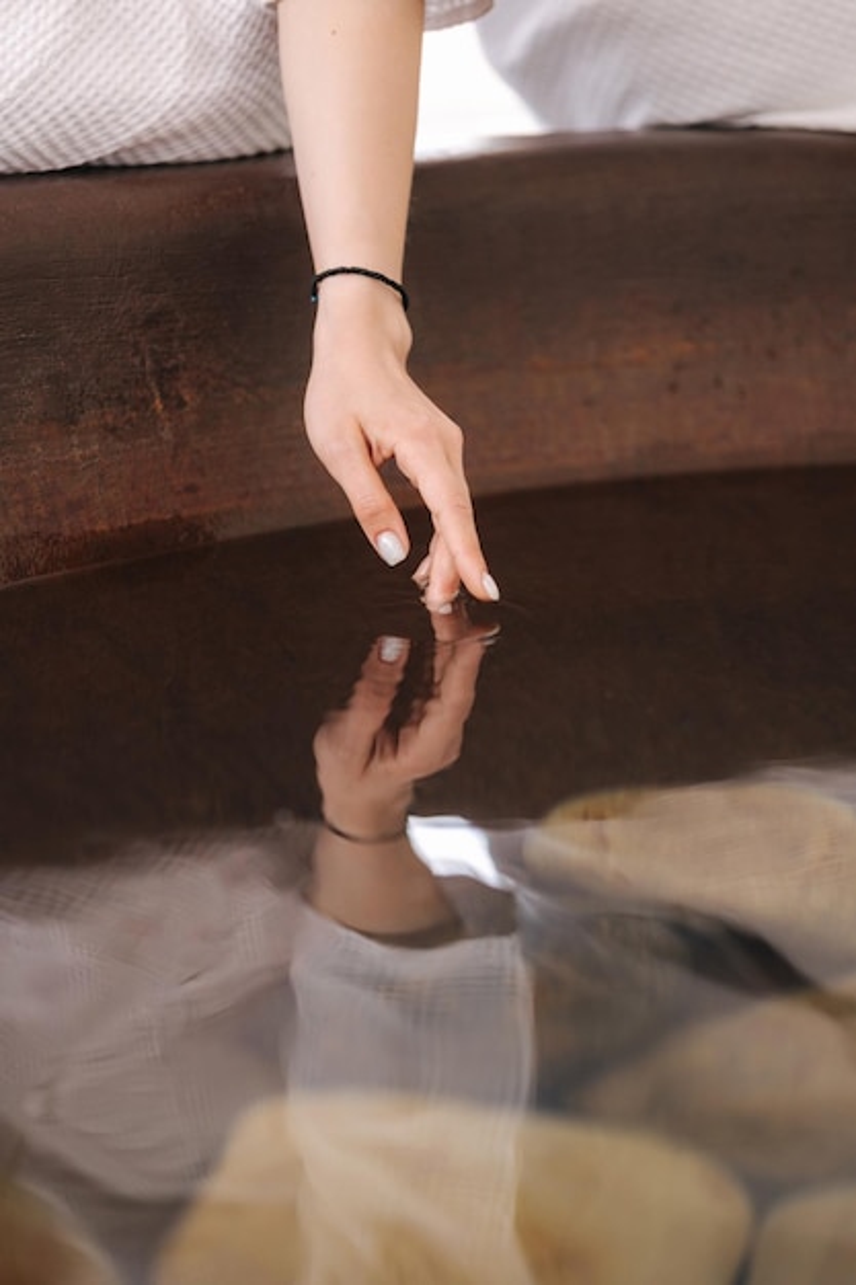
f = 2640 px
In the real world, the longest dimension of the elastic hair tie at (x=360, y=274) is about 0.05 m.
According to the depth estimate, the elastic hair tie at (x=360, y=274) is 1.57 m from the camera.
